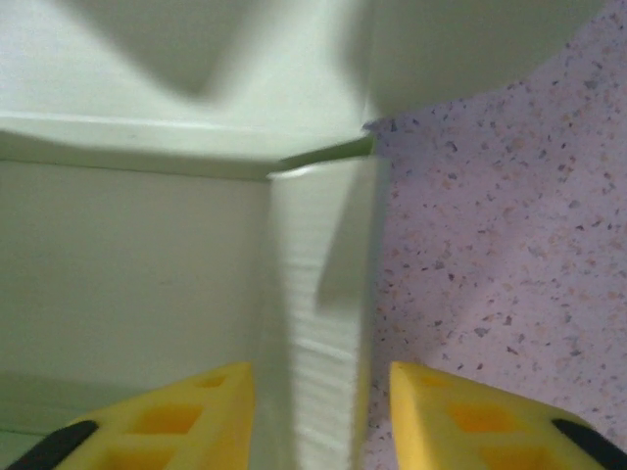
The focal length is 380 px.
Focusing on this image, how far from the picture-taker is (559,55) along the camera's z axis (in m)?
0.135

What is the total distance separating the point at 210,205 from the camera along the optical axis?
140mm

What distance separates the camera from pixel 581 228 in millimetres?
131

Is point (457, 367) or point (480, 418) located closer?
point (480, 418)

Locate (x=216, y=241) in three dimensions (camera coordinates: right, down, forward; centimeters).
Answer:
(-3.6, 0.1, 13.9)

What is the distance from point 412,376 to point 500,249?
0.238 ft

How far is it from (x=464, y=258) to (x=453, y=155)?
37 millimetres

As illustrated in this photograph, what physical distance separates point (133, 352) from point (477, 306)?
12.4 centimetres

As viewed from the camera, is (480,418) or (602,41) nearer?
(480,418)

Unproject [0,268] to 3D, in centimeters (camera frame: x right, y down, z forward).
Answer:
(-12.0, 1.1, 14.4)

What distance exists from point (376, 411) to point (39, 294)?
5.16 inches

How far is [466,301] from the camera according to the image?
0.132m

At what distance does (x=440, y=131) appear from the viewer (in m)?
0.136

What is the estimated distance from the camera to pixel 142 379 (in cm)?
13.8

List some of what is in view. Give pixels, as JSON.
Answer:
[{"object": "upright side wall", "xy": [323, 323]}]

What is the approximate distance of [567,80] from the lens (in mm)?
134

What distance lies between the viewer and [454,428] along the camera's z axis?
0.062 metres
